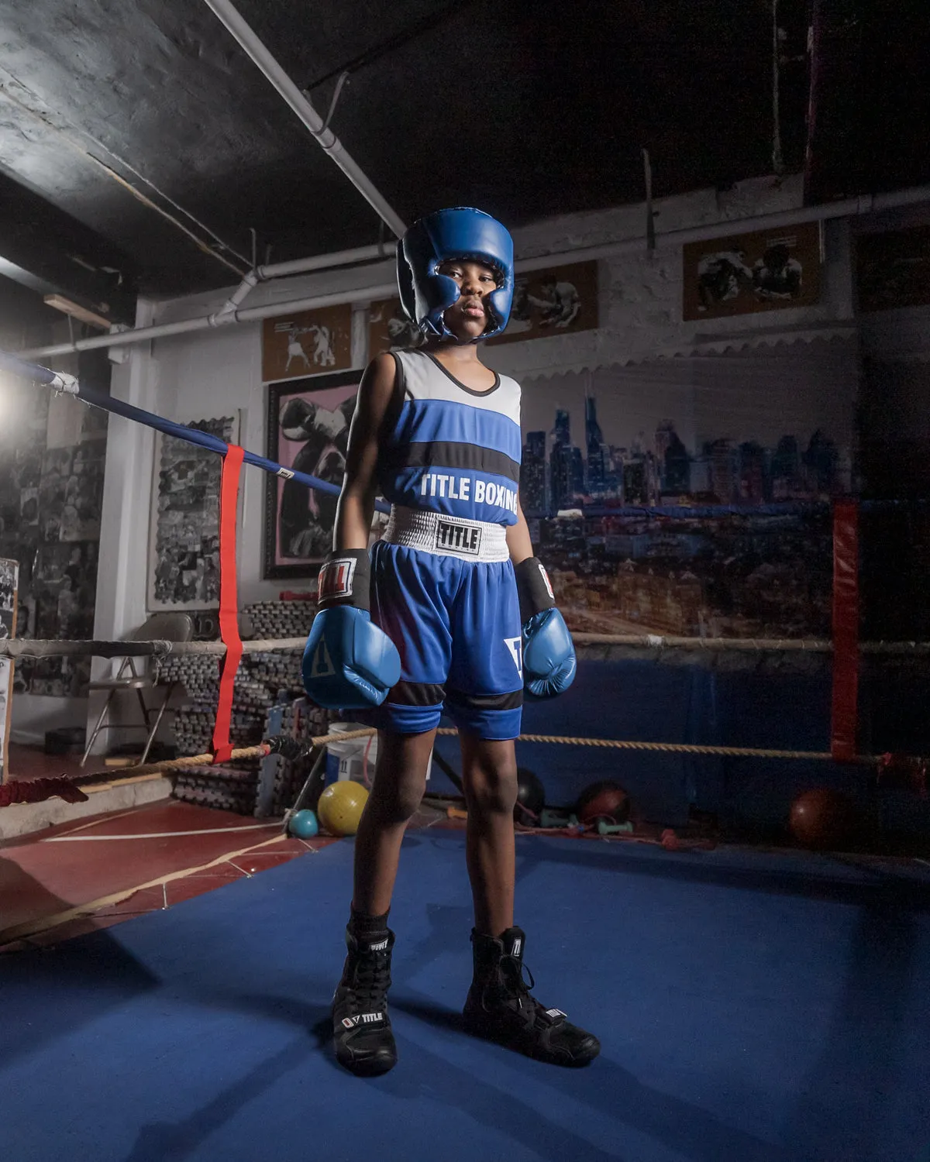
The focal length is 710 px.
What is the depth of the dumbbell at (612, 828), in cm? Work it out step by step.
Opposite edges: (596, 827), (633, 827)
True span ~ 15.4 cm
Apparent span = 633 - 596 = 37 px
Distance from the camera = focal length * true span / apparent span = 710 * 15.4 / 37 = 295.5 cm
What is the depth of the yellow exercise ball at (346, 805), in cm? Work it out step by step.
Opposite edges: (342, 780), (342, 837)
True span ~ 23.5 cm
Apparent span = 837 - 780 = 57 px
Distance from the camera = focal length * true span / apparent span = 710 * 23.5 / 57 = 292.7 cm
